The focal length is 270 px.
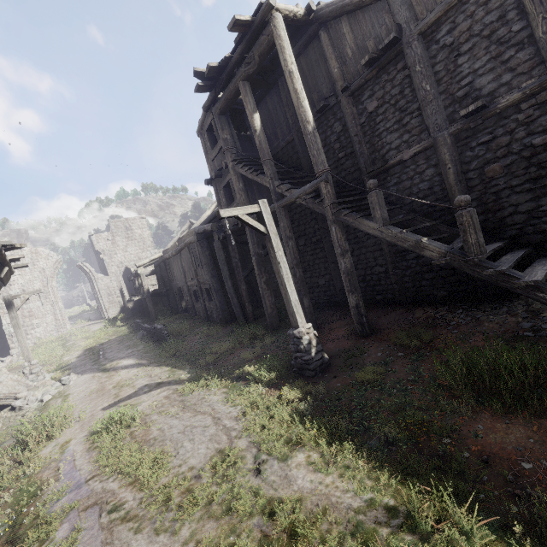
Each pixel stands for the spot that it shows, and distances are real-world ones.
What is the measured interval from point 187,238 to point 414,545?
57.0 ft

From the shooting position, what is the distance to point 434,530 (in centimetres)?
283

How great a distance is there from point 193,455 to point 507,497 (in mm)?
4786

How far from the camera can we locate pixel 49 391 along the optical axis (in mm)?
11531

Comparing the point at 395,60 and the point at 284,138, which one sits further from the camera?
the point at 284,138

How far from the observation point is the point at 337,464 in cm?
409

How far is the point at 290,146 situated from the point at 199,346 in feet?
32.9

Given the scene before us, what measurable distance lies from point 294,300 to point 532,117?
683cm

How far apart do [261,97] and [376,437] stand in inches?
536

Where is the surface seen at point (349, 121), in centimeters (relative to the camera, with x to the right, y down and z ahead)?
(265, -526, 948)

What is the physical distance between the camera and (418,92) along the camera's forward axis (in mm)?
7660

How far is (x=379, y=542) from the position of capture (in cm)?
284

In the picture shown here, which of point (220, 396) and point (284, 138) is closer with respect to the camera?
point (220, 396)

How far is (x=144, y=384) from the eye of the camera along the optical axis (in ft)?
32.2

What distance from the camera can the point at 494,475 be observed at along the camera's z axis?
3.34 meters

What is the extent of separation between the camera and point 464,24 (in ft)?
21.9

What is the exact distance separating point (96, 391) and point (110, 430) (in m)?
4.27

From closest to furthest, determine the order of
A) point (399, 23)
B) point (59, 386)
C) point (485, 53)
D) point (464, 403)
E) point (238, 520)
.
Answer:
1. point (238, 520)
2. point (464, 403)
3. point (485, 53)
4. point (399, 23)
5. point (59, 386)

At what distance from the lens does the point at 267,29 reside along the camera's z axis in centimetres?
854

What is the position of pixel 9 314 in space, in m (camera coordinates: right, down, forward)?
(-13.28, 2.09, 13.77)

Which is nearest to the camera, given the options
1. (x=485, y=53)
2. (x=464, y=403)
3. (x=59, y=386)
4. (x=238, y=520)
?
(x=238, y=520)

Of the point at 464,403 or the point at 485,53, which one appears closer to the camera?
the point at 464,403

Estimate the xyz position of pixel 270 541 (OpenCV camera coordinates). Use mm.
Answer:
(-36, 3188, 3254)
